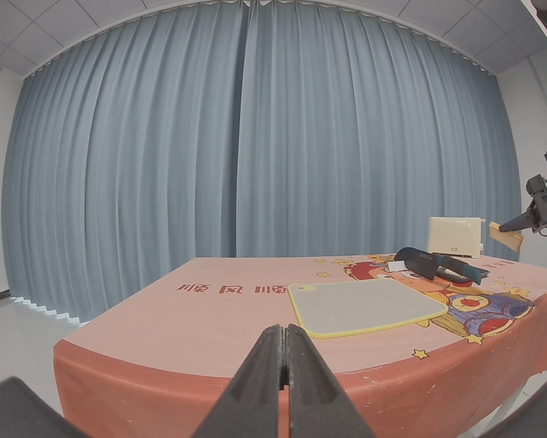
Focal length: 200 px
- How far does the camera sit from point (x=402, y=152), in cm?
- 124 centimetres
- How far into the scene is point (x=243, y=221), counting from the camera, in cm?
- 117 centimetres
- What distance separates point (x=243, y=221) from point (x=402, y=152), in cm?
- 124 centimetres
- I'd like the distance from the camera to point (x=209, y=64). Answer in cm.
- 116 centimetres
